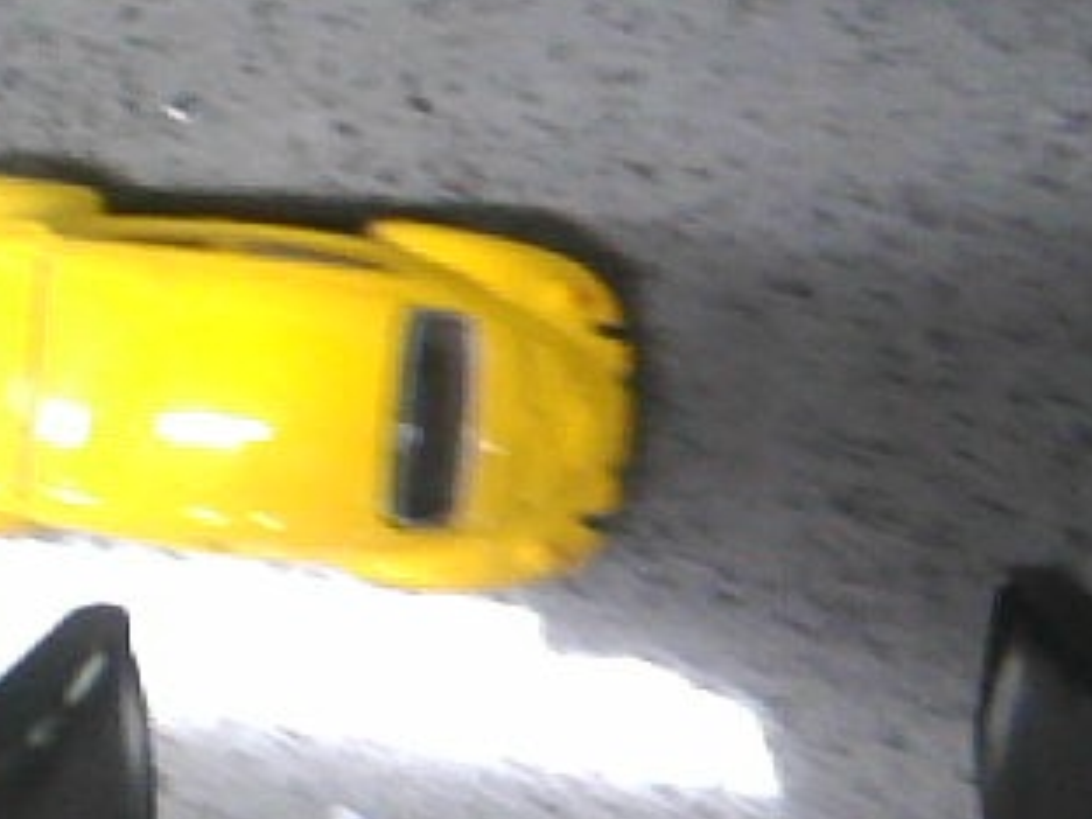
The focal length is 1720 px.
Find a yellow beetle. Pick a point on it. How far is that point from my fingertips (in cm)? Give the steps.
Where the fingertips would meet: at (600, 719), depth ≈ 11.7 cm
Yellow beetle: at (393, 400), depth ≈ 20.8 cm
Ahead = object depth − fingertip depth = 20.8 − 11.7 = 9.1 cm
Right of the fingertips ≈ -2.3 cm
Down from the fingertips ≈ -1.3 cm
Straight-line distance = √(ahead² + right² + down²) = √(9.1² + (-2.3)² + (-1.3)²) = 9.5 cm
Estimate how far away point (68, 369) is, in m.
0.21
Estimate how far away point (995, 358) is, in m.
0.23
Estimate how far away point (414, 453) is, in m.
0.21
